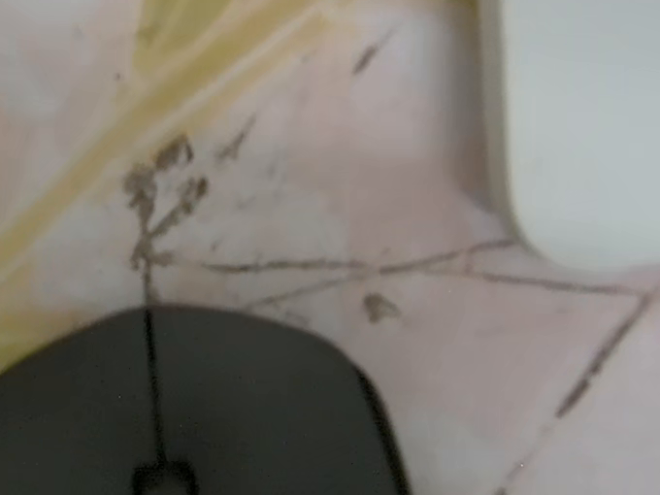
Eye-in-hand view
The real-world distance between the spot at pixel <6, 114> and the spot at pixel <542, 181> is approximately 0.066m.
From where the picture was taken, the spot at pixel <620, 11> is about 0.085m away.
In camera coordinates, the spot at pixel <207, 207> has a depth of 0.085m.
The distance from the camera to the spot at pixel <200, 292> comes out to 0.086m.
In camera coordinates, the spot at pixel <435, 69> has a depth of 0.089m.
